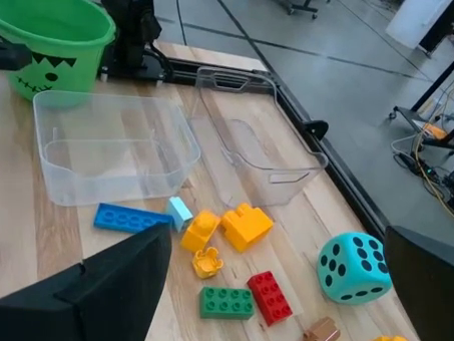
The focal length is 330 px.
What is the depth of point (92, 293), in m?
0.063
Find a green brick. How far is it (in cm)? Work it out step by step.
Position in the image: (224, 302)
Edges: (200, 302), (253, 302)
Span in the image = 253 − 200 = 53 px
Physical span ≈ 6.5 cm
Depth = focal length × physical span ÷ span in the image = 330 × 6.5 ÷ 53 = 40.5 cm
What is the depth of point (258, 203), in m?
0.568
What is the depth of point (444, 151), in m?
3.594
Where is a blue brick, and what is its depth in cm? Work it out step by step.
Position in the image: (178, 211)
Edges: (169, 199), (187, 226)
Span in the image = √((187 − 169)² + (226 − 199)²) = 32 px
Physical span ≈ 4.5 cm
Depth = focal length × physical span ÷ span in the image = 330 × 4.5 ÷ 32 = 46.4 cm
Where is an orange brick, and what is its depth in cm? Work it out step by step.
Position in the image: (247, 225)
Edges: (227, 239), (261, 210)
Span in the image = √((261 − 227)² + (239 − 210)²) = 45 px
Physical span ≈ 6.9 cm
Depth = focal length × physical span ÷ span in the image = 330 × 6.9 ÷ 45 = 50.6 cm
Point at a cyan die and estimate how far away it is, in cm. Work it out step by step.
Position in the image: (354, 277)
Edges: (343, 233), (360, 303)
Span in the image = √((360 − 343)² + (303 − 233)²) = 72 px
Physical span ≈ 10.6 cm
Depth = focal length × physical span ÷ span in the image = 330 × 10.6 ÷ 72 = 48.6 cm
